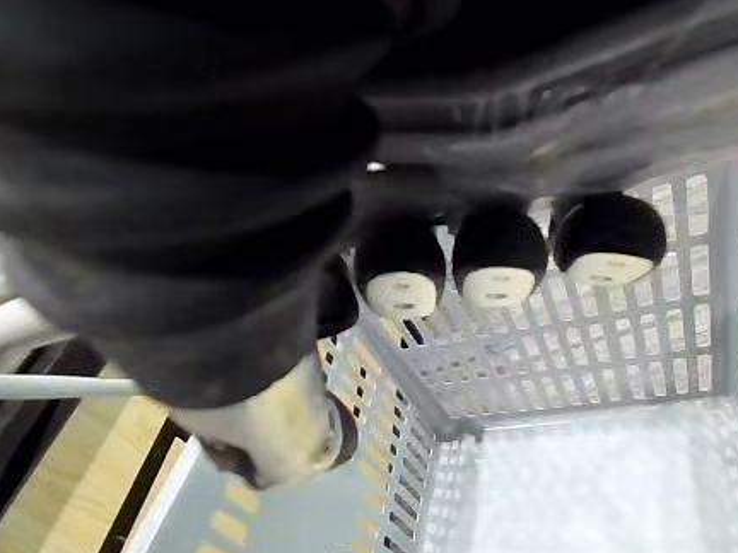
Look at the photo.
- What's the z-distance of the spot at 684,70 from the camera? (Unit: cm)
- Close to 6.9 cm.
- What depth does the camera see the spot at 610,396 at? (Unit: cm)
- Close to 35.4 cm.
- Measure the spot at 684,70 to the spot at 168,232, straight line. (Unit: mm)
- That's roughly 69 mm.
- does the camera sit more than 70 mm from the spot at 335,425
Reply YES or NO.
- YES
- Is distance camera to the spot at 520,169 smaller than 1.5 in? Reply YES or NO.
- NO
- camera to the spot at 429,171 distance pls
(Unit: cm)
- That's 9.4 cm.
